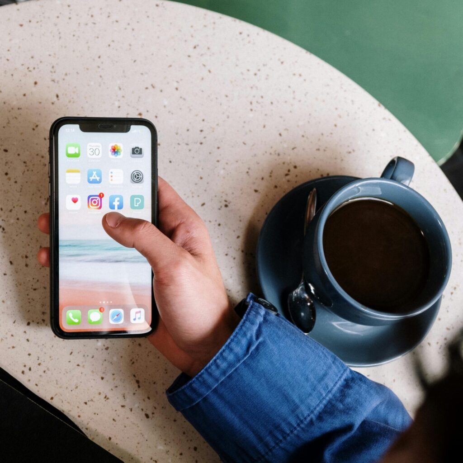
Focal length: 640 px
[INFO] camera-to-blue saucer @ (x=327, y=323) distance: 18.2 in
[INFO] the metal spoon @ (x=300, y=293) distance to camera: 17.9 in
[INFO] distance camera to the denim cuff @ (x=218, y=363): 16.3 in
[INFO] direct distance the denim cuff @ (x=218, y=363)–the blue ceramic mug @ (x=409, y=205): 6.6 in
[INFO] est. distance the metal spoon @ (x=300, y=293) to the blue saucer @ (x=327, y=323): 1.2 in
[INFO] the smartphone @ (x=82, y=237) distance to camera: 18.0 in
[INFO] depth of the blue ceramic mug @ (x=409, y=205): 17.2 in
